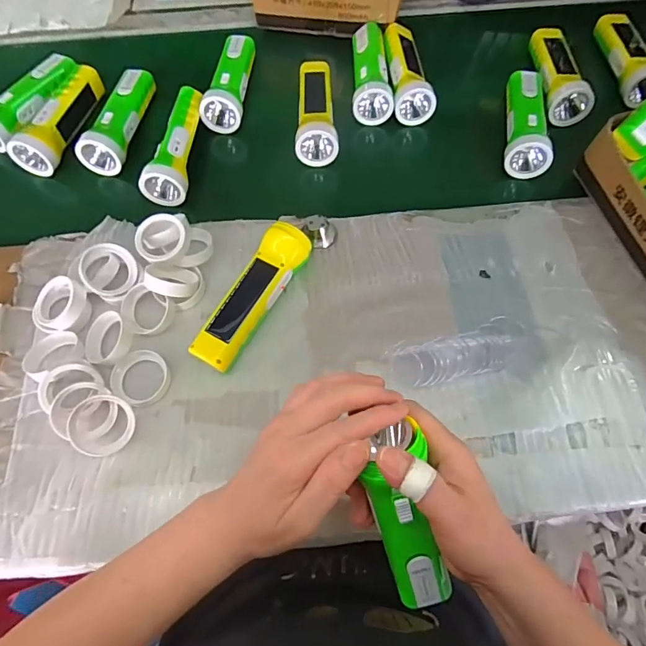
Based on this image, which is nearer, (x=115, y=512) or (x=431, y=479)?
(x=431, y=479)

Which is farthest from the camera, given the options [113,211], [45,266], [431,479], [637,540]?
[637,540]

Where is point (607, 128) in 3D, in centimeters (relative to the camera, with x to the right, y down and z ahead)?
(28.9, -19.7, 43.9)

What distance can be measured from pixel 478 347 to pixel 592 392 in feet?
0.37

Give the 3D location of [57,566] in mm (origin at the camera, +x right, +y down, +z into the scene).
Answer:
(-216, 199, 353)

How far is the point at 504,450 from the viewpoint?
15.42 inches

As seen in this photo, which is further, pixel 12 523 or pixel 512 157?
pixel 512 157

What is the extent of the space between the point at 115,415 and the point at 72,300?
11.8 centimetres

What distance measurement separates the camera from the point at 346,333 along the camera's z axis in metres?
0.44

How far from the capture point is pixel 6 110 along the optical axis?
1.684 feet

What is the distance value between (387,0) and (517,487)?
0.57 meters

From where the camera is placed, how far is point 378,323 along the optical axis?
444 millimetres

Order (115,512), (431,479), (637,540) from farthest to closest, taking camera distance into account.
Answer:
(637,540)
(115,512)
(431,479)

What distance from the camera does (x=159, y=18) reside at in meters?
0.61

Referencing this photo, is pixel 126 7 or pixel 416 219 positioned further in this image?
pixel 126 7

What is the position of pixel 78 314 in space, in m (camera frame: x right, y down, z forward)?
(-0.239, -0.008, 0.422)

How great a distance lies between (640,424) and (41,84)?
76.0 cm

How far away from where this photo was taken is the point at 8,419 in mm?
405

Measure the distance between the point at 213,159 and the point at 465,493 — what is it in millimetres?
504

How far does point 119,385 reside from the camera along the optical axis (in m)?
0.41

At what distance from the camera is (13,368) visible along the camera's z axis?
427 millimetres

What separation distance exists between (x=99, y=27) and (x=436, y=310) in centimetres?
61.1

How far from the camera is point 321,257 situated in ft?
1.54
